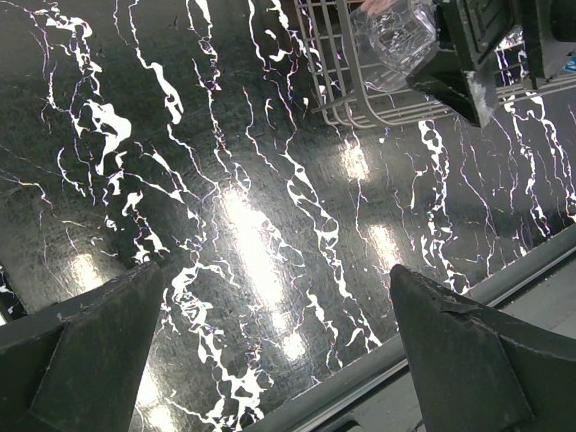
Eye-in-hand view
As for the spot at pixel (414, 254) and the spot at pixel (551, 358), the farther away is the spot at pixel (414, 254).
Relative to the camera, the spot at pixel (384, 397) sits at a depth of 40.3 cm.
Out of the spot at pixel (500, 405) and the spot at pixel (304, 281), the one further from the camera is the spot at pixel (304, 281).
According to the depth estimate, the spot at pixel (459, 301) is 10.4 cm from the camera.
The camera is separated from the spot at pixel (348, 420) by 39.0 cm.
